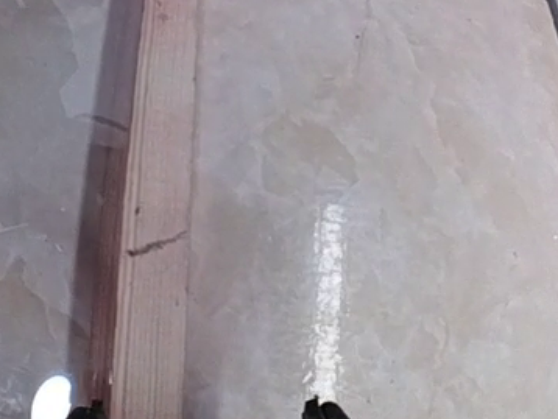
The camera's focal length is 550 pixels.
**Question:** What depth does the camera see the spot at pixel x=321, y=189 at, in metres?
**Answer:** 0.160 meters

**Question:** So how far away from us is the spot at pixel x=281, y=223 in this picture, in metres?
**Answer:** 0.152 meters

**Question:** How far away does the spot at pixel x=24, y=316 sit from the point where this was shot, in metres?
**Answer:** 0.122 meters

